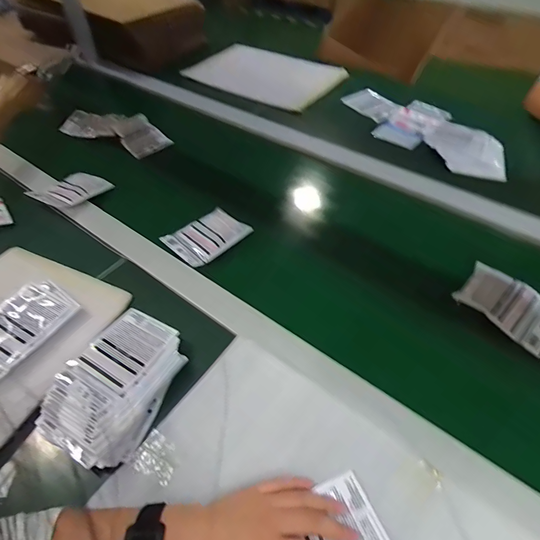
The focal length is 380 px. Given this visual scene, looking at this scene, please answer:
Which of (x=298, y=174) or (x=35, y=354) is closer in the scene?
(x=35, y=354)

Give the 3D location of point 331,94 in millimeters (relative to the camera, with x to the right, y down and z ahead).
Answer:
(157, -445, 961)

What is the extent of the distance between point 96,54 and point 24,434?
1050 mm

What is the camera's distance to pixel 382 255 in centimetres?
74.7

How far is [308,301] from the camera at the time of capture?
0.75 metres

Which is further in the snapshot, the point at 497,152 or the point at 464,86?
the point at 464,86

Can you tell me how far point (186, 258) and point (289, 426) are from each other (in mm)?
309

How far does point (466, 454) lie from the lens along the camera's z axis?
412 millimetres

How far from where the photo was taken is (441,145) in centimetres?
80.0

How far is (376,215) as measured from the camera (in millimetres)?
725

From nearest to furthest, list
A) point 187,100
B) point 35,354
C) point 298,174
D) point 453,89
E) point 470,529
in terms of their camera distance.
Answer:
point 470,529, point 35,354, point 453,89, point 187,100, point 298,174

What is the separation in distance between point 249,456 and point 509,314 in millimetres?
411

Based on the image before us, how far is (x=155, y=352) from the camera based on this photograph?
49.6 cm

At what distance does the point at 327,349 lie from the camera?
2.547 feet

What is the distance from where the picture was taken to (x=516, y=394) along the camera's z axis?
0.71 metres

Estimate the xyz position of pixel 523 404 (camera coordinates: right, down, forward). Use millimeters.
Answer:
(470, 249, 703)

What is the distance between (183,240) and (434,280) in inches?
19.51

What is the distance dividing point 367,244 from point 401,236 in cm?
6.9

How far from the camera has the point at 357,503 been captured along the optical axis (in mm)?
395

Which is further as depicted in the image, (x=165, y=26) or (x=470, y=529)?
(x=165, y=26)

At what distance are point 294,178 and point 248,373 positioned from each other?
219.1cm

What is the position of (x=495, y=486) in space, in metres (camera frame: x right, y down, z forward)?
(0.233, 0.224, 0.391)

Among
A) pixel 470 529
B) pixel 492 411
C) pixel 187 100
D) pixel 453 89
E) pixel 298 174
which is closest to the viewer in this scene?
pixel 470 529
